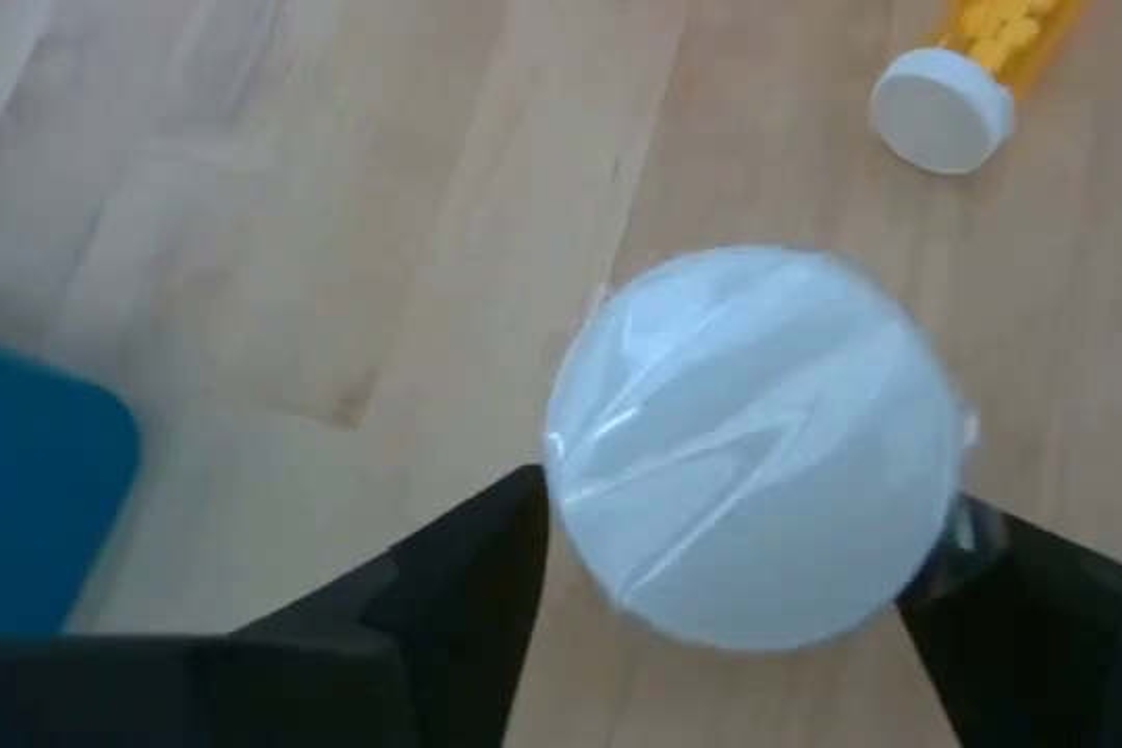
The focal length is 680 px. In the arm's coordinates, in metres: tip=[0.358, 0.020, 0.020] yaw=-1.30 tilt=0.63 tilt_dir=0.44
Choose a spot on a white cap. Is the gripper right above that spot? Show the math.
White cap: at (753, 445)
Going straight down, the gripper lands at: (715, 497)
Gap right in the picture ≈ 0.005 m
Gap up in the picture ≈ 0.001 m
Picture right, in the arm's axes = (cos(yaw), sin(yaw)) = (cos(-1.30), sin(-1.30)) = (0.267, -0.964)
Picture up, in the arm's axes = (-sin(yaw), cos(yaw)) = (0.964, 0.267)
Move = gap right · picture right + gap up · picture up = 0.005 · (0.267, -0.964) + 0.001 · (0.964, 0.267) = (0.002, -0.005) m
Target = tip + move = (0.358, 0.020) + (0.002, -0.005) = (0.360, 0.015) m
Length of the move = √(0.002² + (-0.005)²) = 0.005 m
Lined up (within 0.02 m)? 0.005 < 0.02, so yes
